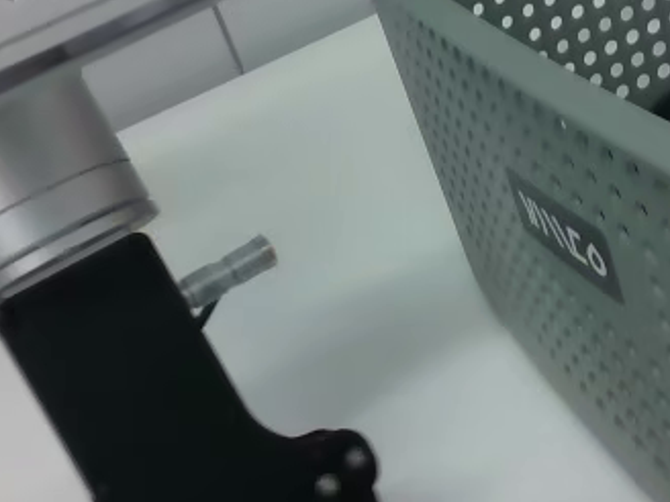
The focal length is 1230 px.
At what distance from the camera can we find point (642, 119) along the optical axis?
23.8cm

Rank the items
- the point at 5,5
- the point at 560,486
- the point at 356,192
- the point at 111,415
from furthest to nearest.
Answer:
the point at 356,192 > the point at 560,486 > the point at 111,415 > the point at 5,5

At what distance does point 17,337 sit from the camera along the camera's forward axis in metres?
0.276

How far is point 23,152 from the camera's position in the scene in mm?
267

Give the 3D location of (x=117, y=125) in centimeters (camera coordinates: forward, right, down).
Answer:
(75.5, -13.2, -7.6)

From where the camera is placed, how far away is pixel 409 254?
0.523 meters

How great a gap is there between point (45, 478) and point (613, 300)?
0.869 ft

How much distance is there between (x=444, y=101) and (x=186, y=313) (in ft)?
0.404

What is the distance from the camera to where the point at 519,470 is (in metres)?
0.398

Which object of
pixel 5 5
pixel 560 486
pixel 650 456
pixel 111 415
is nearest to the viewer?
pixel 5 5

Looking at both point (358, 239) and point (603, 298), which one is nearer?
point (603, 298)

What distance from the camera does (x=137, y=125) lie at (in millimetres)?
737

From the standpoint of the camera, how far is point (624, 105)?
24.5cm

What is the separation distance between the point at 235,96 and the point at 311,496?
455mm

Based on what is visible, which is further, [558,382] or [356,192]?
[356,192]

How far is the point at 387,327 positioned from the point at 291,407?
0.051m

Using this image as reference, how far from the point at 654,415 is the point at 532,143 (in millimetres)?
78

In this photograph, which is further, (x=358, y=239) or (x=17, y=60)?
(x=358, y=239)

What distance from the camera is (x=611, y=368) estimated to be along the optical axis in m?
0.331

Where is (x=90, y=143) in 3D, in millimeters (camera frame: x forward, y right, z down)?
(278, -54, -24)

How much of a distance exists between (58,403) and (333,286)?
252mm

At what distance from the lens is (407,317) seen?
486mm

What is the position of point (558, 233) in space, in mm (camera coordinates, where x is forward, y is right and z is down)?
(316, 58, -4)
